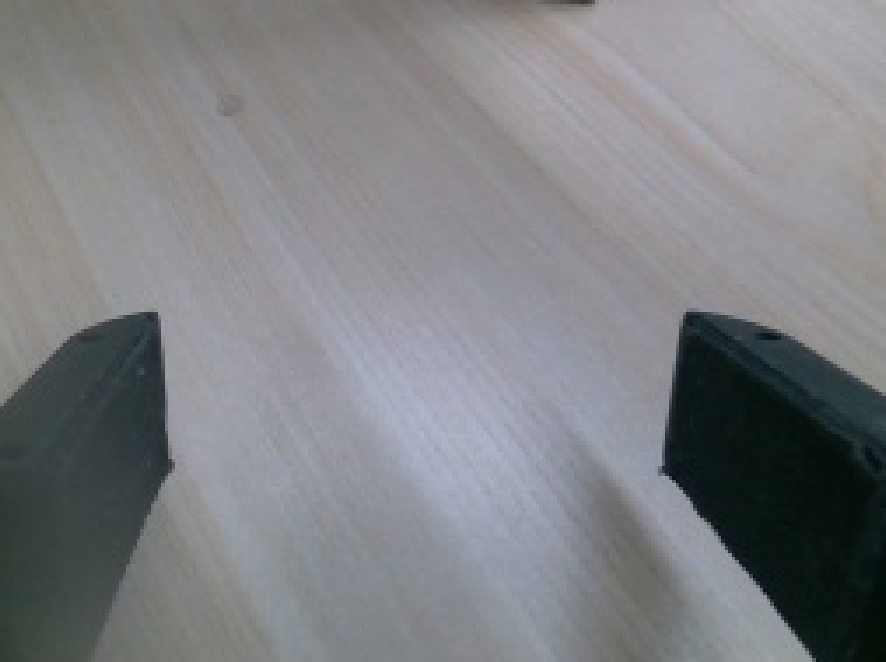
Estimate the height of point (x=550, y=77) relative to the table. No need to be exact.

0 inches

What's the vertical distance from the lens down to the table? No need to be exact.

5 inches

